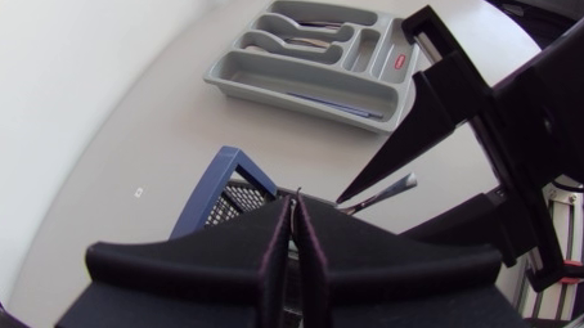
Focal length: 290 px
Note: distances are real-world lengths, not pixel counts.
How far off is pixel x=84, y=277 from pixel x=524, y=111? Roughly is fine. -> 0.64 metres
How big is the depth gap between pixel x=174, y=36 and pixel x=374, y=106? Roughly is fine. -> 0.30 metres
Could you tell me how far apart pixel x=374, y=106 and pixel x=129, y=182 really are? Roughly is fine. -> 0.48 metres
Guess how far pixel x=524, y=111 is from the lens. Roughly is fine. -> 0.09 metres
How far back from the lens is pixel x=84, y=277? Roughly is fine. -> 0.42 metres
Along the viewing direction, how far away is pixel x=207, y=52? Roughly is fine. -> 0.66 metres
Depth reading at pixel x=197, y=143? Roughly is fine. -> 0.51 metres
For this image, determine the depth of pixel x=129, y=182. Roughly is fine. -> 0.51 metres
